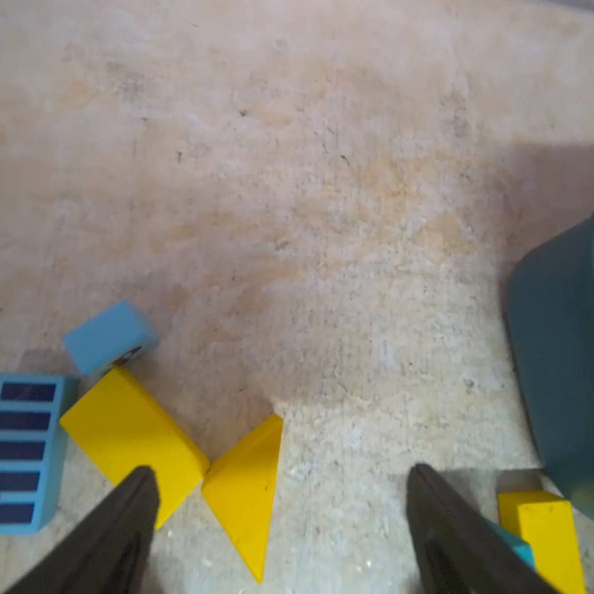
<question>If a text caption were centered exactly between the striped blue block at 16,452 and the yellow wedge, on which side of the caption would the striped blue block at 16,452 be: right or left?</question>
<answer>Left.</answer>
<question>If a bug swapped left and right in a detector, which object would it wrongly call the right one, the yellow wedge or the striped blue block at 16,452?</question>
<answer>The striped blue block.</answer>
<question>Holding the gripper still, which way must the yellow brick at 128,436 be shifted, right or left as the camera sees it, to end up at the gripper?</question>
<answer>Right.</answer>
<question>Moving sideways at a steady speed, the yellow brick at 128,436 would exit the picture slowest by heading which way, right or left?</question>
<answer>Right.</answer>
